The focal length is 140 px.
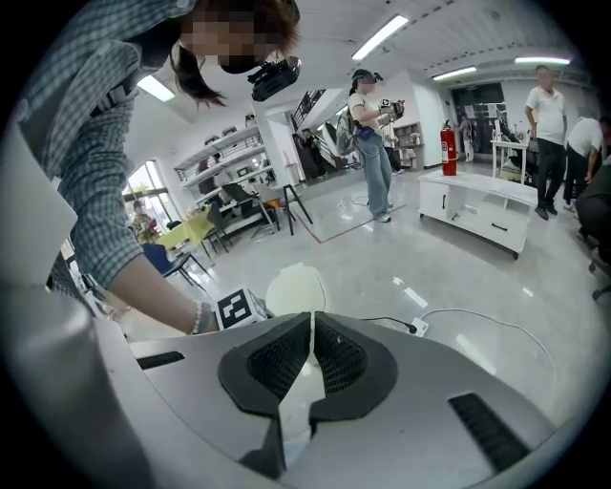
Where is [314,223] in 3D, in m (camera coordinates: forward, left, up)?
(2.098, -0.040, 0.317)

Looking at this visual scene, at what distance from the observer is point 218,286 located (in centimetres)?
146.5

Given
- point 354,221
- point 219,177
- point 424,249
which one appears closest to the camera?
point 424,249

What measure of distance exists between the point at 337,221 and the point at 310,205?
1.268 meters

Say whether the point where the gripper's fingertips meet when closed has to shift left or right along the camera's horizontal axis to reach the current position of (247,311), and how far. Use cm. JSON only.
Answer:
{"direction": "left", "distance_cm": 9.1}

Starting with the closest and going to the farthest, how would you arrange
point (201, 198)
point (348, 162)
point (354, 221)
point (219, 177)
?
point (354, 221)
point (201, 198)
point (219, 177)
point (348, 162)

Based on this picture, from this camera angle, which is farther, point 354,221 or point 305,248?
point 354,221

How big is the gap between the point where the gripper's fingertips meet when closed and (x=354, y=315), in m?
0.771

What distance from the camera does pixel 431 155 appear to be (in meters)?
2.905

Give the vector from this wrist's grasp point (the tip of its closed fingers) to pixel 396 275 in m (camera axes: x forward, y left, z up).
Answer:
(0.767, -0.571, -0.153)

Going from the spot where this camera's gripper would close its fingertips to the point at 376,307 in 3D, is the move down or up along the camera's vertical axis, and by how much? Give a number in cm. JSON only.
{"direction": "down", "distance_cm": 30.3}

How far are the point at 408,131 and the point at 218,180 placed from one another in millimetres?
5067

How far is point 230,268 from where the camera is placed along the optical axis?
172.7 cm

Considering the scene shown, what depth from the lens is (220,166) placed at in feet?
7.853

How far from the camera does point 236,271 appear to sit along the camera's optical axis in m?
1.609

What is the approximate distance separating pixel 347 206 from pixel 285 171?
1.728m

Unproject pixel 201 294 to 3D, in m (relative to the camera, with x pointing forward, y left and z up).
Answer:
(1.407, 1.289, -0.587)

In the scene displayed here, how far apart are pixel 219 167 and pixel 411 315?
11.701ft

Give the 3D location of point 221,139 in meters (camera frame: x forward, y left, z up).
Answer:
(2.116, 1.698, 1.981)

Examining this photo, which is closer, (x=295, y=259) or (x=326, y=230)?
(x=295, y=259)

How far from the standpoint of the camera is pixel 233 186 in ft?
6.923

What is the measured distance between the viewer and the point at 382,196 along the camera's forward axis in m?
1.404

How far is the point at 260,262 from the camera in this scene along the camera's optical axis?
162.1 centimetres

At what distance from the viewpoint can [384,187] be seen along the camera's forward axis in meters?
1.358

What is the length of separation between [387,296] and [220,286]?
5.395 ft

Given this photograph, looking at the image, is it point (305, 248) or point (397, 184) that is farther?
point (397, 184)

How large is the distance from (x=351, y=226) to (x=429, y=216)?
874mm
